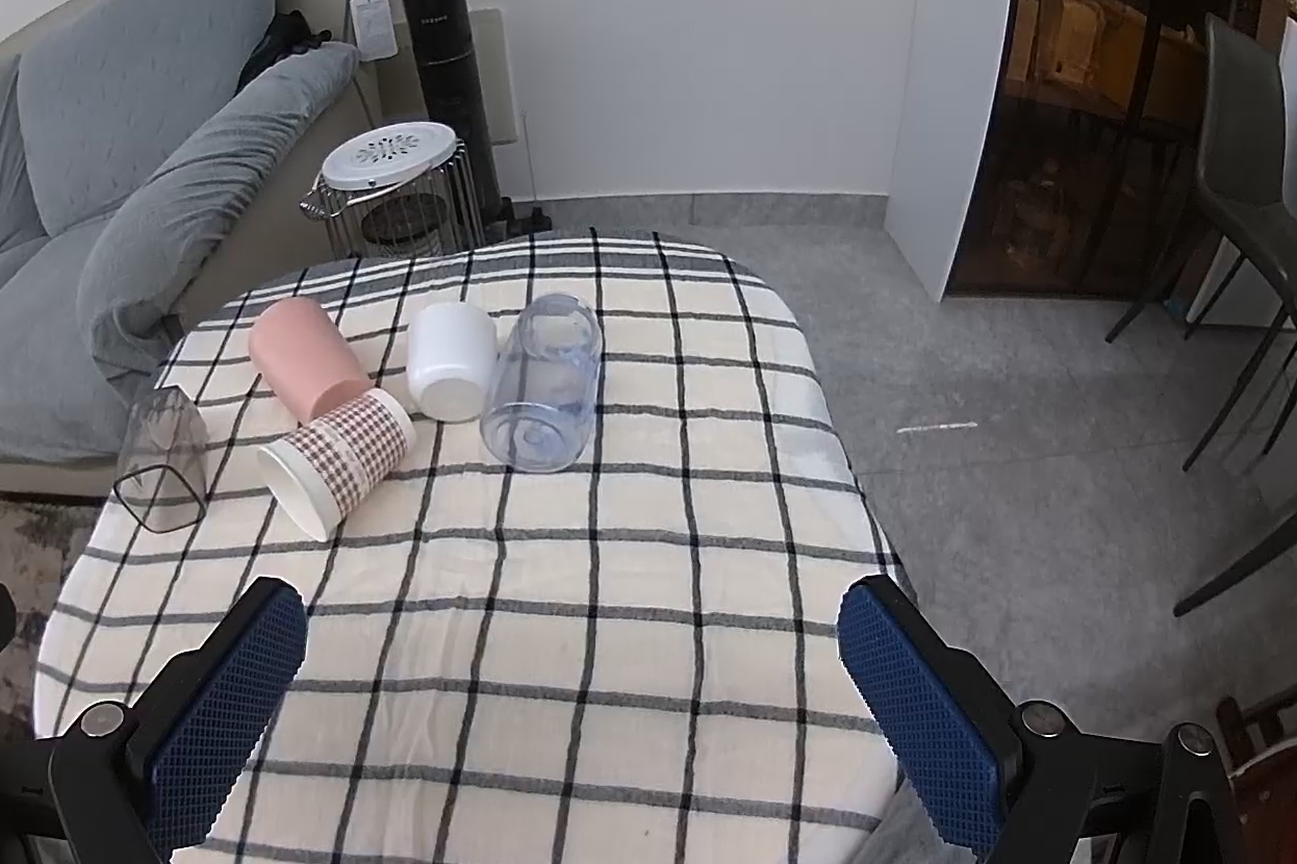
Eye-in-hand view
- Is a right pan the correct fix for the white cup at 451,360 being off-centre?
[A] yes [B] no
- [B]
- Someone directly in front of the camera, looking back at it, wants to face the checked paper cup at 336,462. Should they turn right or left?
[A] right [B] left
- [A]
- Which side border of the image, right or left, has less space between it and the white cup at 451,360?
[A] right [B] left
- [B]
